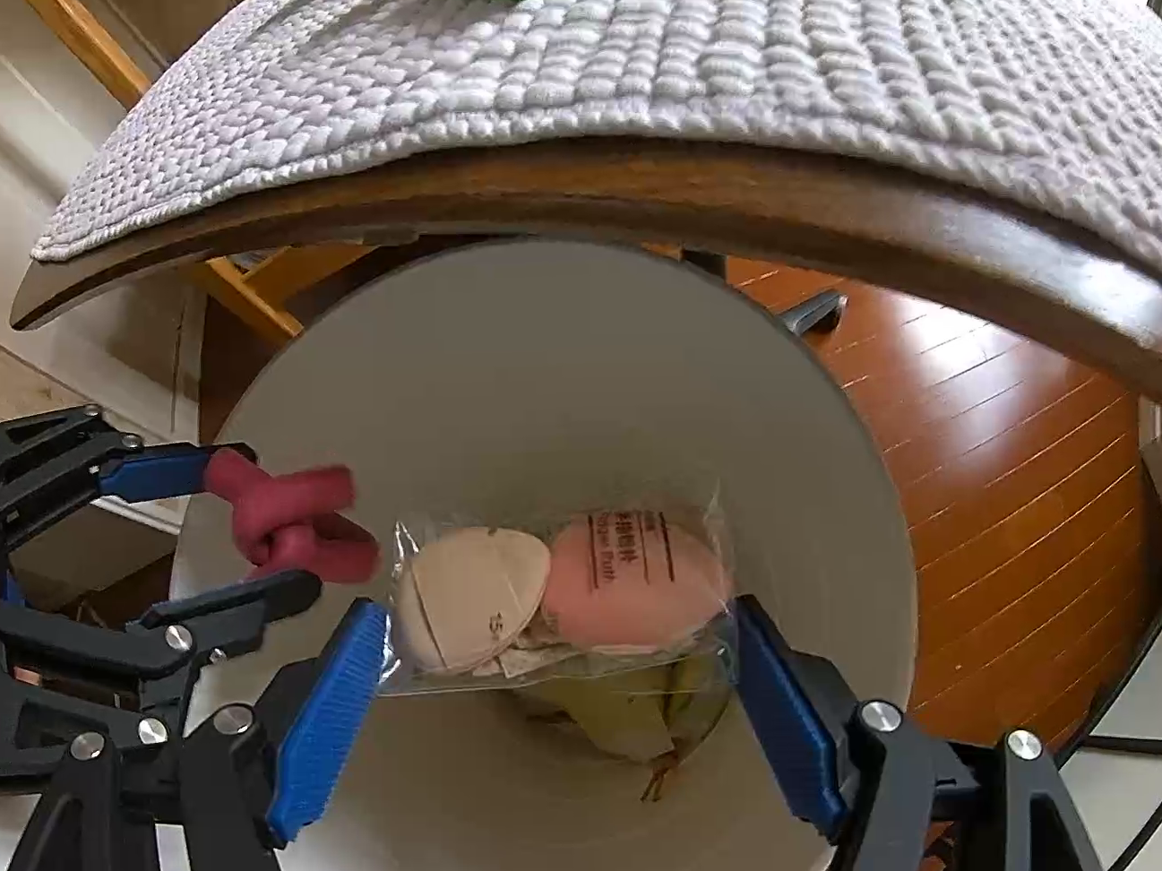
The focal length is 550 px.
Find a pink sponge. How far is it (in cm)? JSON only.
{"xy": [558, 595], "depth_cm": 10.6}
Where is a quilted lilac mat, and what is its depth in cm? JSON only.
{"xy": [720, 65], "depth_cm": 9.0}
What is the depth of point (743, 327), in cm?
15.4
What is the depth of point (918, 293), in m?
0.079
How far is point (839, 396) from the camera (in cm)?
14.5
